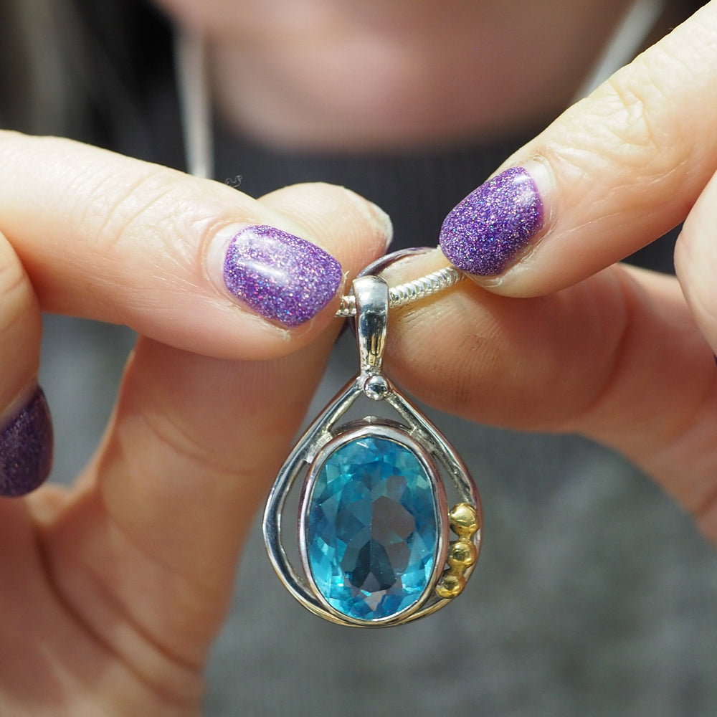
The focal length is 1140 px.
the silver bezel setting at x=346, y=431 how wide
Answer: Approx. 0.7 inches.
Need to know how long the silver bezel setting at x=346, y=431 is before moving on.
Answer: Approx. 1.3 inches.
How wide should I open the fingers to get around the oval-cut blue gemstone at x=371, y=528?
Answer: Approx. 0.5 inches.
